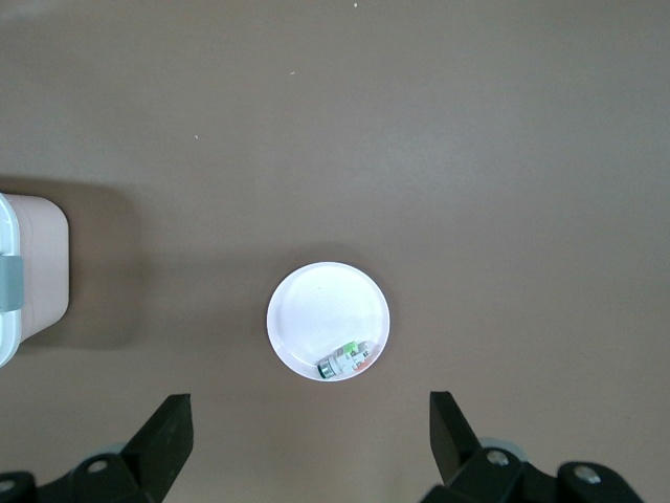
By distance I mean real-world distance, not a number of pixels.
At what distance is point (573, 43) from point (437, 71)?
0.196m

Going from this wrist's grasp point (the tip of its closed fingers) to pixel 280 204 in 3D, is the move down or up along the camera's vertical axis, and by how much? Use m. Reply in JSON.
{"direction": "up", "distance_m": 0.132}

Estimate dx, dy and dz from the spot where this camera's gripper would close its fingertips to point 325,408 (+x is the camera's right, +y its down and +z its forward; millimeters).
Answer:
(-9, 187, 480)

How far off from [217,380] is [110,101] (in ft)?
1.483

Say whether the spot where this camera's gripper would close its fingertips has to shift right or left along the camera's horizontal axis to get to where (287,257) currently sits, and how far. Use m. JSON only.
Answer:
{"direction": "left", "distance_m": 0.065}

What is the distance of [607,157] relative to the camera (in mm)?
589

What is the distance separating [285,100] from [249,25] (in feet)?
0.376

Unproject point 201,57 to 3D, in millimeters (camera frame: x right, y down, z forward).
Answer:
(-196, -283, 580)

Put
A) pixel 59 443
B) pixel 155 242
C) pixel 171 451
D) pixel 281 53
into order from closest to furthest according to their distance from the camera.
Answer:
1. pixel 171 451
2. pixel 281 53
3. pixel 155 242
4. pixel 59 443

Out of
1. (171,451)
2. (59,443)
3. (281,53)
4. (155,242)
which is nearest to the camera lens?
(171,451)

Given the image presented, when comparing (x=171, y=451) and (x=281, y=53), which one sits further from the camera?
(x=281, y=53)

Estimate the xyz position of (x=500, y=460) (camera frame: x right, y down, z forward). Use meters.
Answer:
(0.041, 0.052, 0.101)

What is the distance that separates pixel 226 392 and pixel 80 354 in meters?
0.241

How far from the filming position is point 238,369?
0.638m

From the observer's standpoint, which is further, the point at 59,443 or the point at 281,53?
the point at 59,443

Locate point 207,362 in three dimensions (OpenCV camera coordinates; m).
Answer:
(-0.204, 0.172, 0.637)

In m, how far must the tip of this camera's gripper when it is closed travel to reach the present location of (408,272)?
0.467

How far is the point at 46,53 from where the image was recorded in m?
0.583

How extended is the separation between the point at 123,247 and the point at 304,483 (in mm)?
475

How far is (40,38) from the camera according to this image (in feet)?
1.906

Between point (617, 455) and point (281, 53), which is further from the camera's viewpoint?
point (617, 455)

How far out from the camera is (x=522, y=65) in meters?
0.575

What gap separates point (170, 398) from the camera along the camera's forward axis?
0.151 meters

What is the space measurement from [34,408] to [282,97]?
2.077ft

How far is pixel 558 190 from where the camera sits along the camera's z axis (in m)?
0.596

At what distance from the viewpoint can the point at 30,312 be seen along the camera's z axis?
52.1 centimetres

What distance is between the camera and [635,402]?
63.5 centimetres
